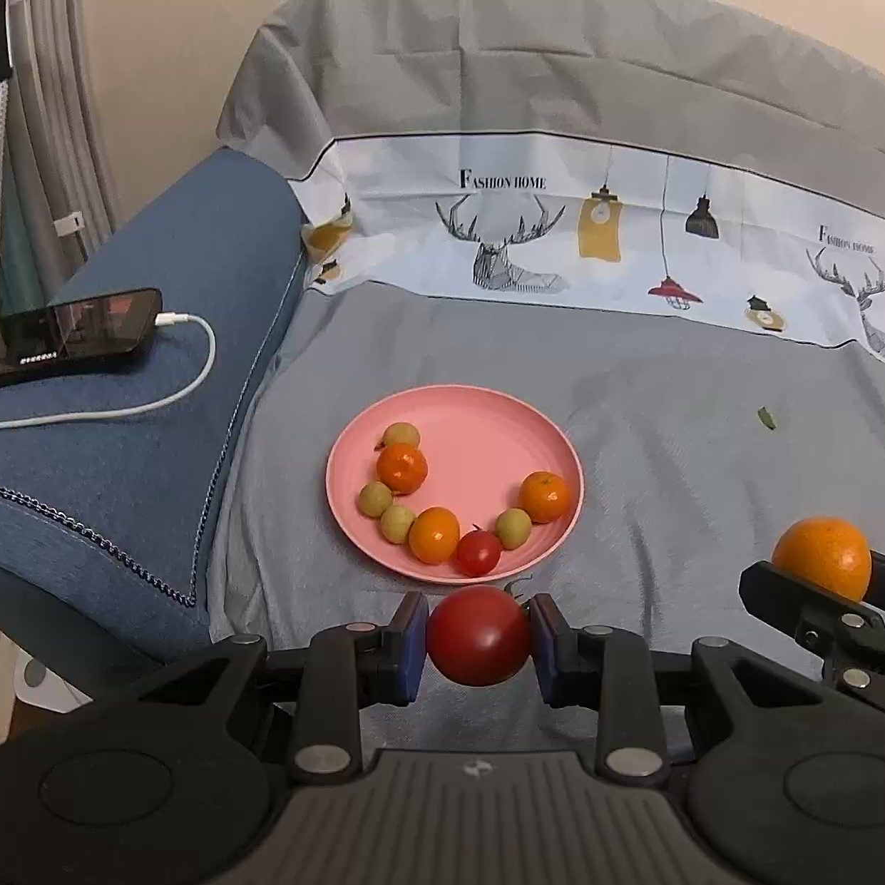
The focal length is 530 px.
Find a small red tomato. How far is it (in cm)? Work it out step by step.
Position in the image: (478, 635)
Edge pixels: (477, 585), (477, 686)
Span in the image = 686 − 585 = 101 px
Physical span ≈ 2.6 cm
Depth = focal length × physical span / span in the image = 530 × 2.6 / 101 = 13.6 cm
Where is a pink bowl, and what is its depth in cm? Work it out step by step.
Position in the image: (481, 439)
Edge pixels: (326, 484), (582, 484)
Span in the image = 582 − 326 = 256 px
Physical span ≈ 20.0 cm
Depth = focal length × physical span / span in the image = 530 × 20.0 / 256 = 41.4 cm
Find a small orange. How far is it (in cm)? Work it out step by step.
Position in the image: (402, 468)
Edge pixels: (382, 450), (422, 483)
Span in the image = √((422 − 382)² + (483 − 450)²) = 52 px
Physical span ≈ 3.9 cm
Depth = focal length × physical span / span in the image = 530 × 3.9 / 52 = 39.8 cm
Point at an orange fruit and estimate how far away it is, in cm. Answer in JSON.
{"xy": [826, 552], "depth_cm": 14.7}
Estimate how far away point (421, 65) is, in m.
0.551
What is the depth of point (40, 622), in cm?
22.0
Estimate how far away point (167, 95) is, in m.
0.651
